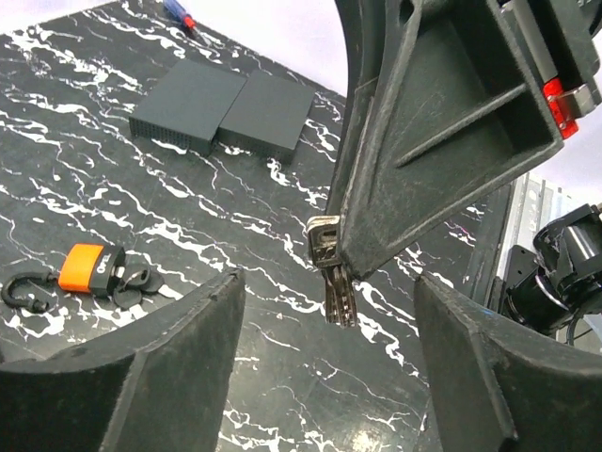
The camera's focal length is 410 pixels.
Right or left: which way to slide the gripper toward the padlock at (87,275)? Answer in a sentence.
To center on the padlock at (87,275), the arm must translate left.

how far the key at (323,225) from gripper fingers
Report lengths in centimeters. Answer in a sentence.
The Euclidean distance from the gripper fingertips to the key at (323,225) is 2.2 centimeters.

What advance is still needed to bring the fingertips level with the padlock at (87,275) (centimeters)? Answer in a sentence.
Projected onto the approach axis, the distance from the fingertips to the padlock at (87,275) comes to 10.9 centimeters.

